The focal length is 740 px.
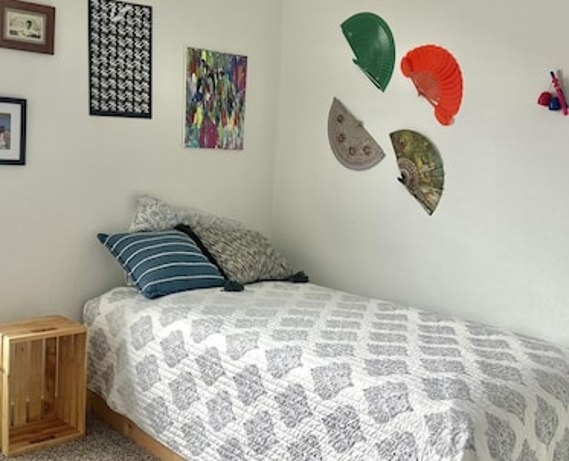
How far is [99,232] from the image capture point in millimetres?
3218

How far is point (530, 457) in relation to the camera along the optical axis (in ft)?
6.49

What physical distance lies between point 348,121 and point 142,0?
3.39 ft

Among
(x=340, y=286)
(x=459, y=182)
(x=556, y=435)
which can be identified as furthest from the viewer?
(x=340, y=286)

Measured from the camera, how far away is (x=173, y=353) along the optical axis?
104 inches

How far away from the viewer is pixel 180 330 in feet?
8.66

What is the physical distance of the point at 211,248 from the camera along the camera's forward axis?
3.25 m

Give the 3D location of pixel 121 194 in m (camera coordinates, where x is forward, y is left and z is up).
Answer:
(3.26, 0.71, 0.16)

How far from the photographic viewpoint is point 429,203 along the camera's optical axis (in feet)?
9.92

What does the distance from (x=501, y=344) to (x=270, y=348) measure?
0.78 m

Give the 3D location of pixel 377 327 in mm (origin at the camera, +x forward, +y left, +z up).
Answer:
(2616, -332, -345)

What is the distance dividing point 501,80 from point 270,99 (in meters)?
1.32

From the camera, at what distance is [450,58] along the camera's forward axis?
292 centimetres

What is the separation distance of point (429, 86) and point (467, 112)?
23 centimetres

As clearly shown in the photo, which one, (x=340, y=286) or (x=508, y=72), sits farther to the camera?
(x=340, y=286)

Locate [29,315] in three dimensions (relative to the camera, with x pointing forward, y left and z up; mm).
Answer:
(3071, 1038, -346)

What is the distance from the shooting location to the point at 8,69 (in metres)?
2.91

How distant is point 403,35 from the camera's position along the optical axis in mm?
3103

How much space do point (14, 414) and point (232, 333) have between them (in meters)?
1.04

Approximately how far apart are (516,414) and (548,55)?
52.4 inches

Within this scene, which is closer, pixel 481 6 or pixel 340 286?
pixel 481 6

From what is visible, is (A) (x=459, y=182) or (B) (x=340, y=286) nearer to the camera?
(A) (x=459, y=182)

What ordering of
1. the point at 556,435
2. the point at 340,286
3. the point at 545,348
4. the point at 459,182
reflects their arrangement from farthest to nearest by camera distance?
the point at 340,286
the point at 459,182
the point at 545,348
the point at 556,435
